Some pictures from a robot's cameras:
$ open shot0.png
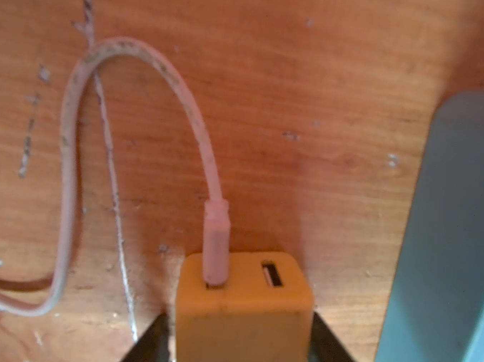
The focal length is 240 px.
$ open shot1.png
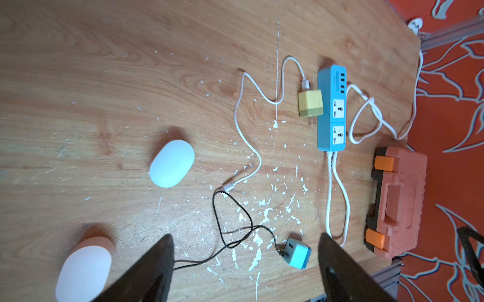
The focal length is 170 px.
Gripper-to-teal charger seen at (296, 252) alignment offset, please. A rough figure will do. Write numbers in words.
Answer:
Right: ten centimetres / down: twenty-two centimetres.
